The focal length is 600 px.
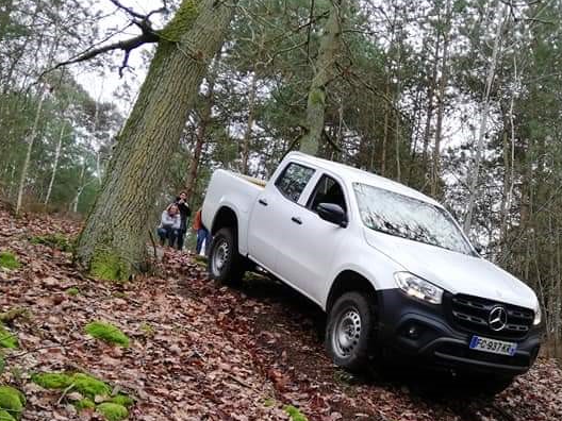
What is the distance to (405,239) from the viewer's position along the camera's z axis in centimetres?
673

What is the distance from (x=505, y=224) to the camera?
13.4 meters

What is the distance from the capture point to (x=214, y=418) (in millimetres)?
4798

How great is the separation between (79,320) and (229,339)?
1.78 m

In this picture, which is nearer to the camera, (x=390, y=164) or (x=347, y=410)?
(x=347, y=410)

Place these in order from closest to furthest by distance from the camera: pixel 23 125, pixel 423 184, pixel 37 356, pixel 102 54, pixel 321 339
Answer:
pixel 37 356 → pixel 321 339 → pixel 102 54 → pixel 423 184 → pixel 23 125

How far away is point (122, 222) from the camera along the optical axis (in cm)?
801

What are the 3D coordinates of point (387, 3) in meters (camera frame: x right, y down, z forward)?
(1.91, -3.61, 10.76)

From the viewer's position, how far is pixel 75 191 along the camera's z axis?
108 ft

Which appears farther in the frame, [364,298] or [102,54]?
[102,54]

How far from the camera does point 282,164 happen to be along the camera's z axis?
867cm

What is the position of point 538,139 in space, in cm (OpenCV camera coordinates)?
(692, -193, 1560)

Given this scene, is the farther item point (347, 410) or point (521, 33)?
point (521, 33)

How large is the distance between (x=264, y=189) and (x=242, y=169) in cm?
1301

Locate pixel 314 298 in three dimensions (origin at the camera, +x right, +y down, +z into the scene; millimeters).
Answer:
(404, 1042, 7036)

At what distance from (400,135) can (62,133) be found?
19.6 meters

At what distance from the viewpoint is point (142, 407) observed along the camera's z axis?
452 centimetres

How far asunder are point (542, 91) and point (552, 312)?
5770mm

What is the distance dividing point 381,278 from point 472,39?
12.7 m

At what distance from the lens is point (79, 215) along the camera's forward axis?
27.7 meters

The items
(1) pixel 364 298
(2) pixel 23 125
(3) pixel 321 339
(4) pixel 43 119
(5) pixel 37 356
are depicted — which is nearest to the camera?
(5) pixel 37 356

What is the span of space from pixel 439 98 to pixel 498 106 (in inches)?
86.6

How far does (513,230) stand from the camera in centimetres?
1510
